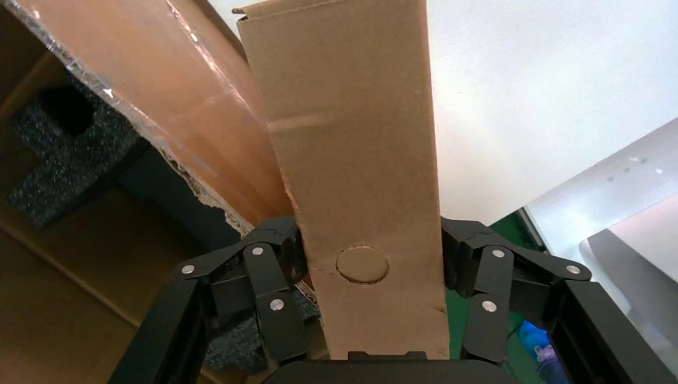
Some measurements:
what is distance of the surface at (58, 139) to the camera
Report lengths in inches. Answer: 12.7 inches
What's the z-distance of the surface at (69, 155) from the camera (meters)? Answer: 0.331 meters
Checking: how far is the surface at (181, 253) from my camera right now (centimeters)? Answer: 50.3 centimeters
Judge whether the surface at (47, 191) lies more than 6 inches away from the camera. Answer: yep
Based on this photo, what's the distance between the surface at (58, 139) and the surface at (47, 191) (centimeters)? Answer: 6.0 centimeters
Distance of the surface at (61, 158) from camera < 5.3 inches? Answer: nope
